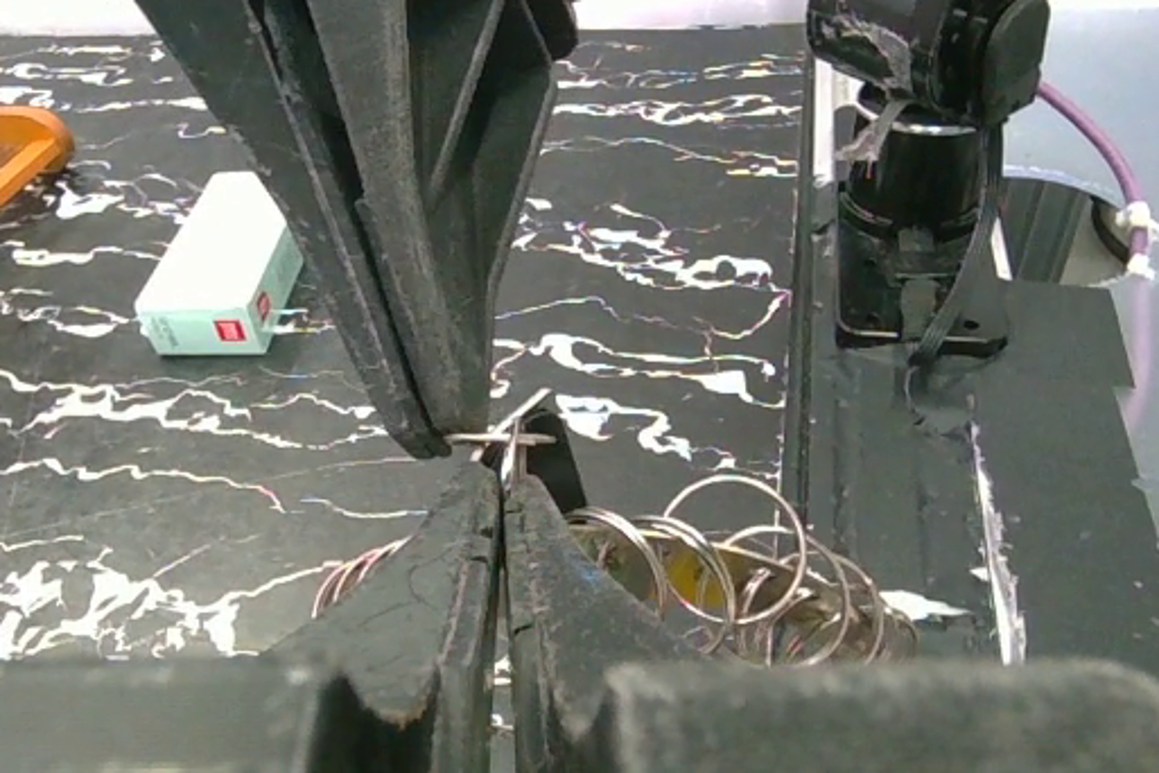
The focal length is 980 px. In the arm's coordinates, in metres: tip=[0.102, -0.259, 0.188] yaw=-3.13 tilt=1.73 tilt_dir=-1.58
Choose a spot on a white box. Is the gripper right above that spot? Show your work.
White box: pixel (211, 301)
Spot straight below the gripper: below the picture
Offset right in the picture ≈ -0.150 m
Offset up in the picture ≈ 0.258 m
Picture right, in the arm's axes = (cos(yaw), sin(yaw)) = (cos(-3.13), sin(-3.13)) = (-1.000, -0.012)
Picture up, in the arm's axes = (-sin(yaw), cos(yaw)) = (0.012, -1.000)
Move = offset right * picture right + offset up * picture up = -0.150 * (-1.000, -0.012) + 0.258 * (0.012, -1.000) = (0.153, -0.256) m
Goal = tip + move = (0.102, -0.259) + (0.153, -0.256) = (0.255, -0.515) m
Distance to move = sqrt(0.153^2 + (-0.256)^2) = 0.298 m
Lined up (within 0.02 m)? 0.298 >= 0.02, so no
